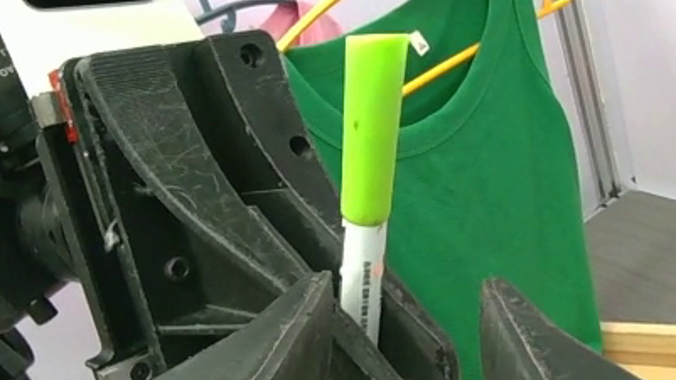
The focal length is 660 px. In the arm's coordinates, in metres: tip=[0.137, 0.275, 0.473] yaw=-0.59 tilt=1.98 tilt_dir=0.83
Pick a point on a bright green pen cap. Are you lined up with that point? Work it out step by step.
Bright green pen cap: at (376, 58)
Going straight down, the gripper lands at: (404, 289)
Offset right in the picture ≈ 0.013 m, ignoring height (the point only appears left of the landing spot because of the viewpoint)
Offset up in the picture ≈ -0.003 m
Picture right, in the arm's axes = (cos(yaw), sin(yaw)) = (cos(-0.59), sin(-0.59)) = (0.831, -0.556)
Picture up, in the arm's axes = (-sin(yaw), cos(yaw)) = (0.556, 0.831)
Move = offset right × picture right + offset up × picture up = 0.013 × (0.831, -0.556) + (-0.003) × (0.556, 0.831) = (0.009, -0.010) m
Target = tip + move = (0.137, 0.275) + (0.009, -0.010) = (0.146, 0.265) m
Length of the move = √(0.009² + (-0.010)²) = 0.013 m
Lined up (within 0.02 m)? 0.013 < 0.02, so yes
